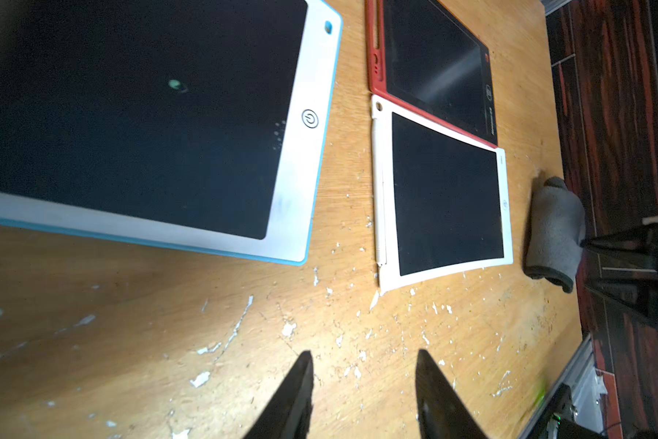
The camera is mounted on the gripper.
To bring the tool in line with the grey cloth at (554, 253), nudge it right.
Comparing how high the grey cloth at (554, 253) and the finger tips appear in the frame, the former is higher.
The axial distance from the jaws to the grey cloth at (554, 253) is 9.4 inches.
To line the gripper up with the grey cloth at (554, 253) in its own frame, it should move 11.2 inches to the right and 4.4 inches down.
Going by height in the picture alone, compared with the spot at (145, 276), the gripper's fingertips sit lower.
